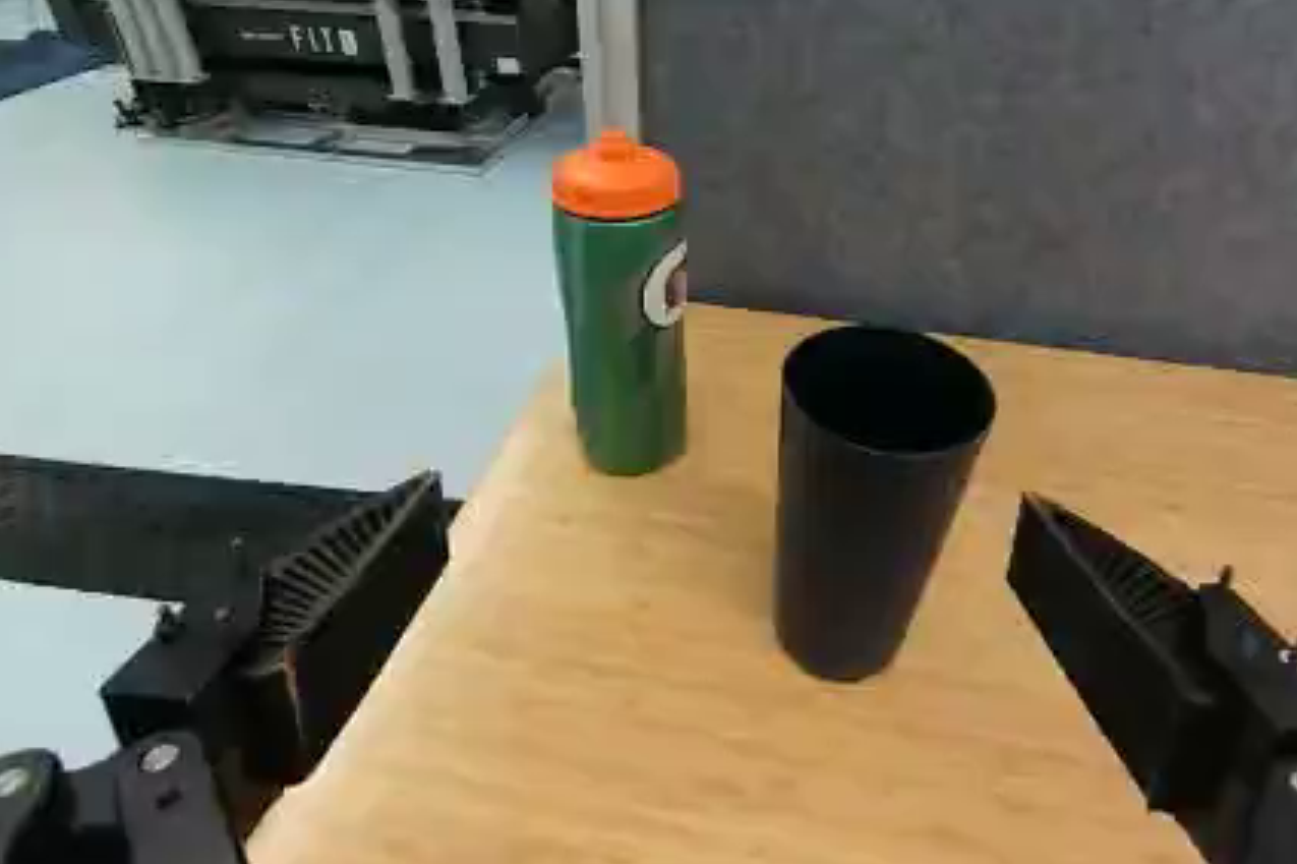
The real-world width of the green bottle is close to 70 mm.
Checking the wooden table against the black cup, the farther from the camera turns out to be the wooden table.
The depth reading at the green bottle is 415 mm.
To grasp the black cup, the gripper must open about 77 mm.
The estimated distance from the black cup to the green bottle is 185 mm.
